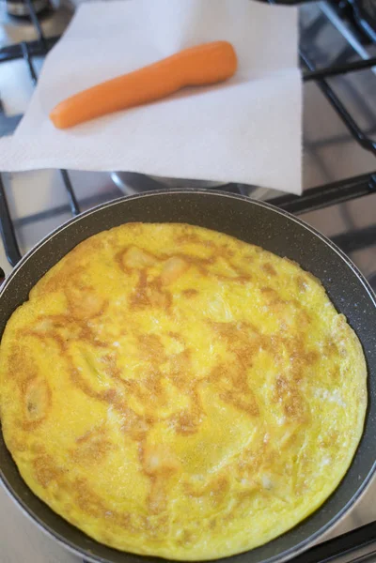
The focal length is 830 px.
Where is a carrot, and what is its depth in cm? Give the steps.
Pixel: (149, 83)
Opposite edges: (50, 118), (234, 53)
Apparent size = sqrt((234 - 50)^2 + (118 - 53)^2) = 195 px
Physical size: about 15.5 cm
Distance = focal length * physical size / apparent size = 830 * 15.5 / 195 = 66.0 cm
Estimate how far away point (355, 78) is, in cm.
74.0
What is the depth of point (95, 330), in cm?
56.0
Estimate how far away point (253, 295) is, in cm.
58.2
